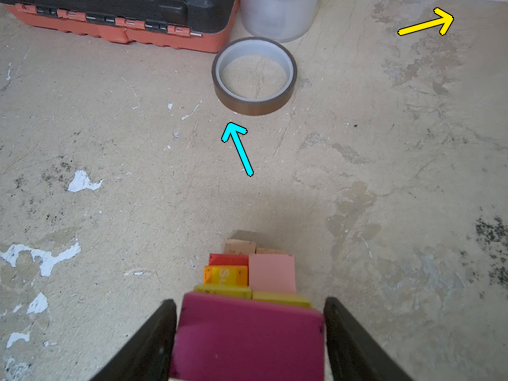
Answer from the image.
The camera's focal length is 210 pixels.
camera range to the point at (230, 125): 22.4 cm.
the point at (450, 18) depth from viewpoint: 29.1 cm.
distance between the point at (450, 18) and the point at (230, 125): 33.2 cm.
